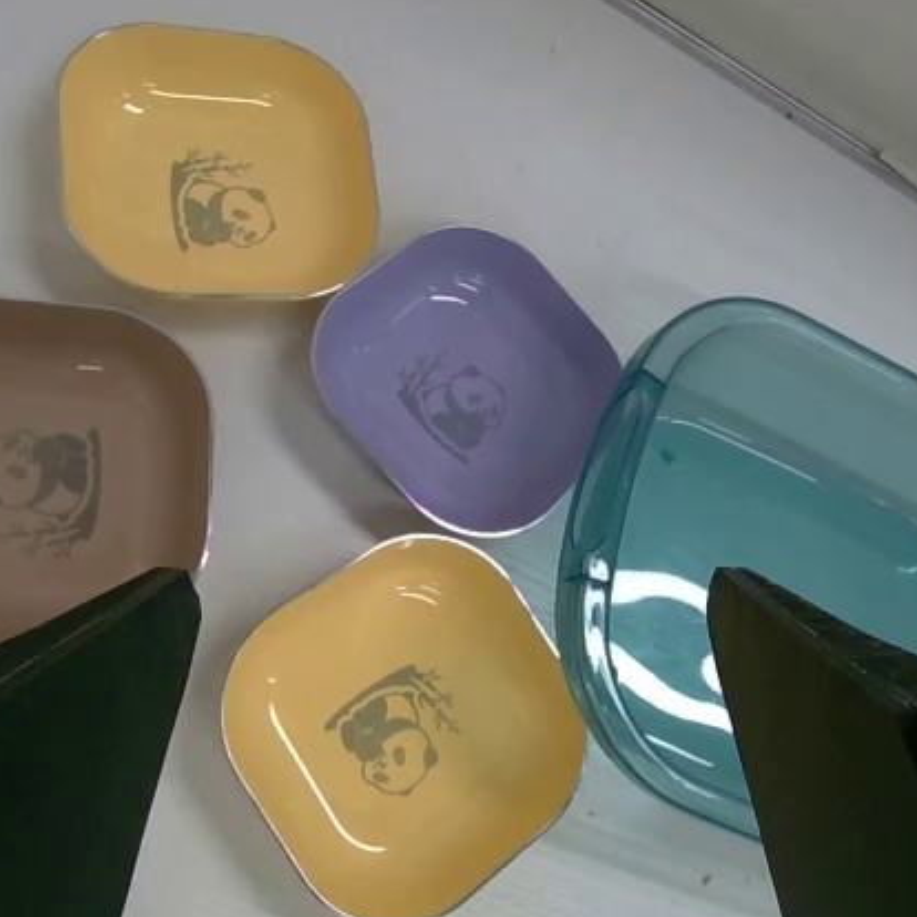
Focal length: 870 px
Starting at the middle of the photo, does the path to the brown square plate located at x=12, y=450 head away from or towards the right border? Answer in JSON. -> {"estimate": "away from"}
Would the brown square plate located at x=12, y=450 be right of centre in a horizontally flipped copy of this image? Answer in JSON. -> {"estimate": "yes"}
